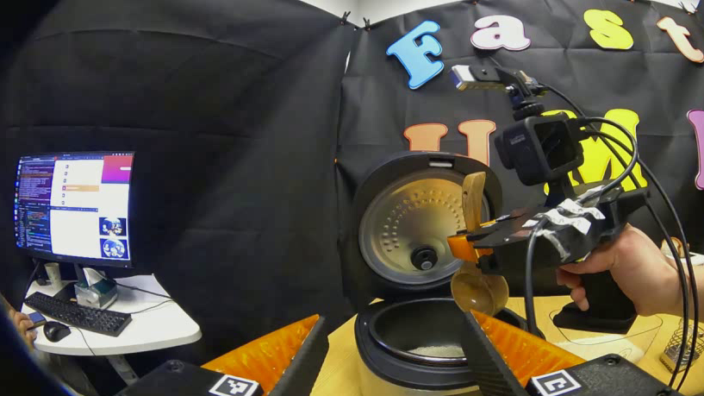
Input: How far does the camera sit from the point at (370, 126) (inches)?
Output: About 37.0 in from the camera.
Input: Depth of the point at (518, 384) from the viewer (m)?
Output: Around 0.059 m.
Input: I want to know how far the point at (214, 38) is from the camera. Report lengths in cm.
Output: I'd estimate 67.8 cm.
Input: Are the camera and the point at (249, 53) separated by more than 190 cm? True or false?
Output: false
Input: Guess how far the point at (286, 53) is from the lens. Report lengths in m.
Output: Approximately 0.859 m.
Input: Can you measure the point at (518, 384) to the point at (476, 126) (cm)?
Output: Looks like 83.7 cm.
